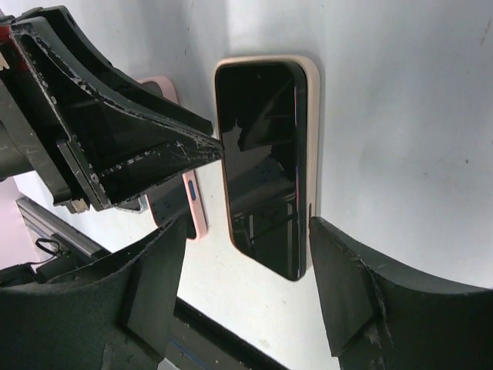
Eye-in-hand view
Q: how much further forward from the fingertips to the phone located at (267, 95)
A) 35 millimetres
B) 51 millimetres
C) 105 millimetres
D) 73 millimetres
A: D
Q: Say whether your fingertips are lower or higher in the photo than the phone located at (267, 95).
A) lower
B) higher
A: A
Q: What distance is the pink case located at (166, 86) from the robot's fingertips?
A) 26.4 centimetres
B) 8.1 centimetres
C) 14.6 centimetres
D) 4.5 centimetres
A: C
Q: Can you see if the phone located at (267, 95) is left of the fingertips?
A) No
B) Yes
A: A
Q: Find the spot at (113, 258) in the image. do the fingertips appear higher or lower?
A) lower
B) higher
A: B
